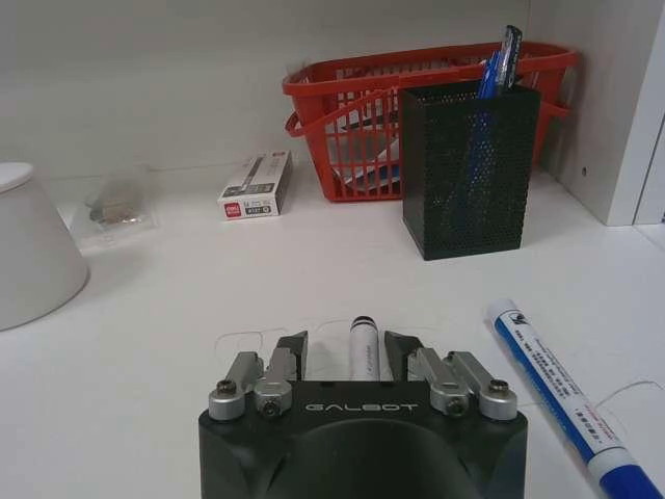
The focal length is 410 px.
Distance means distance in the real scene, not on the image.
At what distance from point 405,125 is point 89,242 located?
310 mm

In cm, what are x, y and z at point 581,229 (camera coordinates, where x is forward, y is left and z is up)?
(30.9, -19.4, 1.8)

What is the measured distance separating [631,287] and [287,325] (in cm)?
21.1

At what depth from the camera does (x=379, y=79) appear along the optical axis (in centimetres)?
31.7

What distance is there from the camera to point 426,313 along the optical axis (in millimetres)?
247

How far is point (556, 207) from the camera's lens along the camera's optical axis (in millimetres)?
344

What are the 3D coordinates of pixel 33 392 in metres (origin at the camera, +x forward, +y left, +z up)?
(0.228, 0.166, -0.078)

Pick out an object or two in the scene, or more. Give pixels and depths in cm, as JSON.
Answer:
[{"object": "pen", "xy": [363, 343], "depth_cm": 21.1}]

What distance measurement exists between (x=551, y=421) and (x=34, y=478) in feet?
0.756

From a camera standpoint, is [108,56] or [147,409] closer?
[147,409]

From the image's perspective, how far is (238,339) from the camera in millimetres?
247

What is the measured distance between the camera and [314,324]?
25.0cm

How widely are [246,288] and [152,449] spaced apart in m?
0.127

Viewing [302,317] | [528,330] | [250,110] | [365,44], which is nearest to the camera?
[528,330]

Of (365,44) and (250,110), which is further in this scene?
(250,110)

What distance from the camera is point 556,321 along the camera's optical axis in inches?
8.99

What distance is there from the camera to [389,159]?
36.4 centimetres

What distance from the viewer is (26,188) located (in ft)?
0.903
